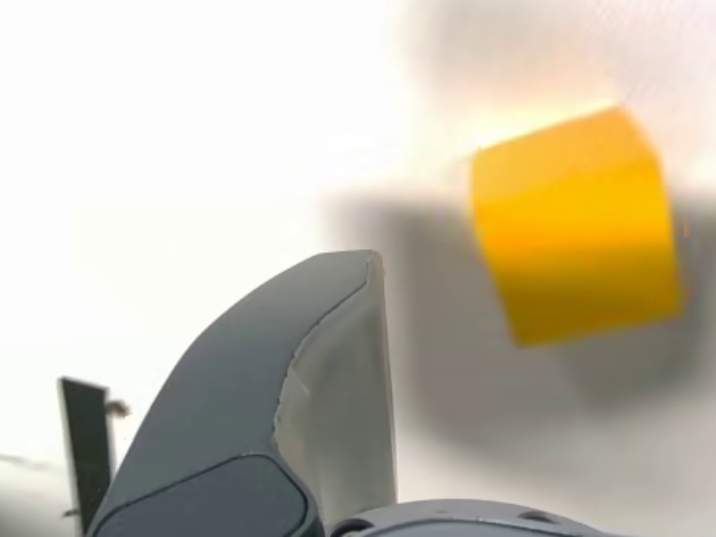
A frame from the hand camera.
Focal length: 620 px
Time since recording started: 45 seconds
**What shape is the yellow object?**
It is shaped like a block or cube.

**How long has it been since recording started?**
45 seconds

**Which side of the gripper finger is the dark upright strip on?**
The dark strip is to the left of the gripper finger.

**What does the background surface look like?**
It is a plain, bright white surface with some grey shadows.

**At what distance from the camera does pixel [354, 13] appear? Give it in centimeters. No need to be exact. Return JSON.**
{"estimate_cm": 16}

